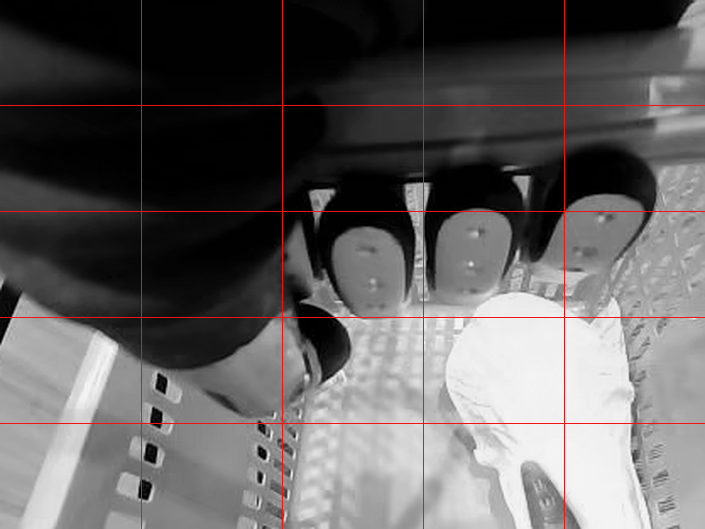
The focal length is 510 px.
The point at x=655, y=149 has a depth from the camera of 7.2 centimeters.
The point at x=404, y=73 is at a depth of 6.4 centimeters.
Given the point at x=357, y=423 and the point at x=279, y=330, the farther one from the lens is the point at x=357, y=423.
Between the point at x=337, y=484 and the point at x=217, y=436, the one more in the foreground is the point at x=217, y=436.
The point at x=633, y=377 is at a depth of 26.3 centimeters.
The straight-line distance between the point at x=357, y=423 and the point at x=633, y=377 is 16.9 centimeters.
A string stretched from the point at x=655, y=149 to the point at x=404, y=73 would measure 3.7 centimeters.
